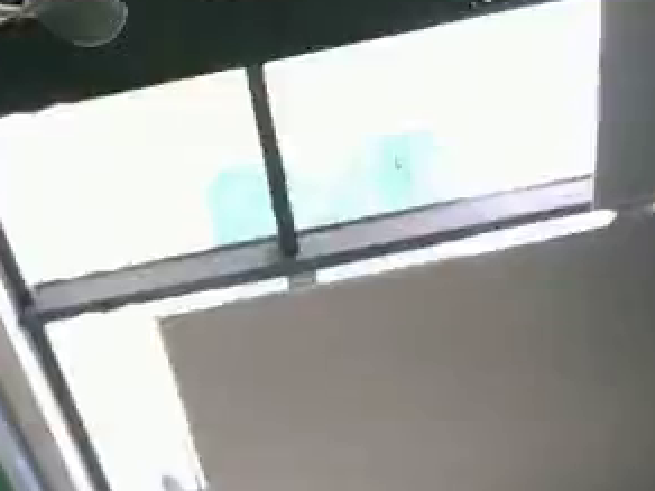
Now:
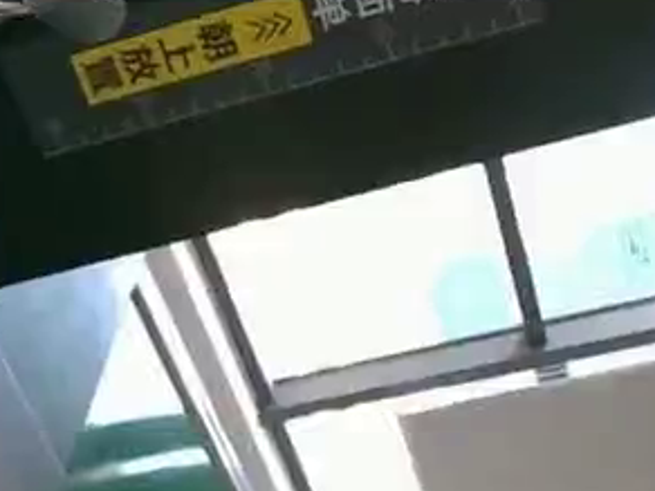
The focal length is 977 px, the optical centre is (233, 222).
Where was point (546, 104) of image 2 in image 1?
[199, 43]
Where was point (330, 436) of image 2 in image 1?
[88, 337]
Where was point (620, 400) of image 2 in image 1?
[362, 305]
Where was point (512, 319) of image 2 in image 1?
[269, 229]
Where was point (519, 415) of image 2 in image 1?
[270, 319]
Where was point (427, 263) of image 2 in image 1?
[198, 171]
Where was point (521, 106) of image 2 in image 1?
[176, 43]
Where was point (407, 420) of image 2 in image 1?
[165, 322]
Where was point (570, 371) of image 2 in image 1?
[319, 278]
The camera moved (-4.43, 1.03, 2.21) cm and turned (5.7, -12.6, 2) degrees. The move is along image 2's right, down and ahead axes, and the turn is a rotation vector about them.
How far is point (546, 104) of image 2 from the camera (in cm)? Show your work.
Same point in image 1: (199, 43)
Lens distortion: small
Corrected for the turn = (199, 43) rotated by (-5.7, 12.6, -2) degrees = (411, 138)
Parallax in x = 411 - 546 = -135 px
Pixels from centre = 411 - 233 = 178 px
Depth = (focal length * move right - pixels from centre * move ahead) / parallax = (977 * (-4.43) - 178 * 2.21) / (-135) = (-4328.11 - 393.38) / (-135) = -4721.49 / (-135) = 35.0 cm
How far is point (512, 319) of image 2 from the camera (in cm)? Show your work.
Same point in image 1: (269, 229)
Lens distortion: small
Corrected for the turn = (269, 229) rotated by (-5.7, 12.6, -2) degrees = (492, 324)
Parallax in x = 492 - 512 = -20 px
Pixels from centre = 492 - 233 = 259 px
Depth = (focal length * move right - pixels from centre * move ahead) / parallax = (977 * (-4.43) - 259 * 2.21) / (-20) = (-4328.11 - 572.39) / (-20) = -4900.5 / (-20) = 245.0 cm
